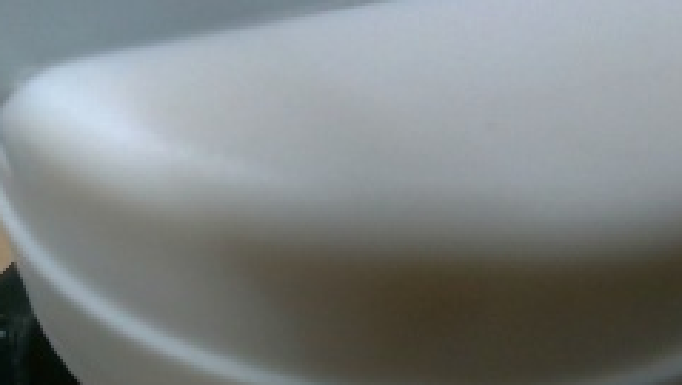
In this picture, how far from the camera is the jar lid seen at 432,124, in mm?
46 mm
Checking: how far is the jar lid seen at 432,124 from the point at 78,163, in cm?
2.6 cm
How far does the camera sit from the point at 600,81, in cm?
5.0 cm
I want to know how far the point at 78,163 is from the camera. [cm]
4.4 cm
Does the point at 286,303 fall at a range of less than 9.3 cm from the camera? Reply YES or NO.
YES
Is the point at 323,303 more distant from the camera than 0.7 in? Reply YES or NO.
YES
